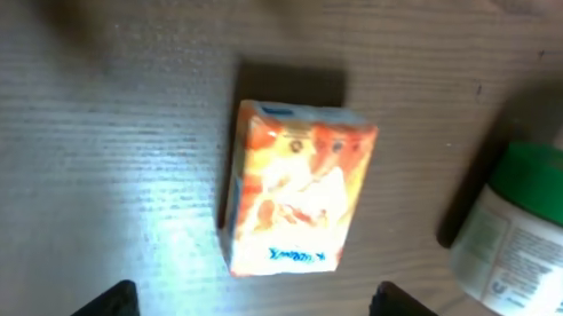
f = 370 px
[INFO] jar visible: Yes.
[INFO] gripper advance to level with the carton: 6.0cm.
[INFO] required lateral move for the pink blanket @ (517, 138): Pink blanket not found.
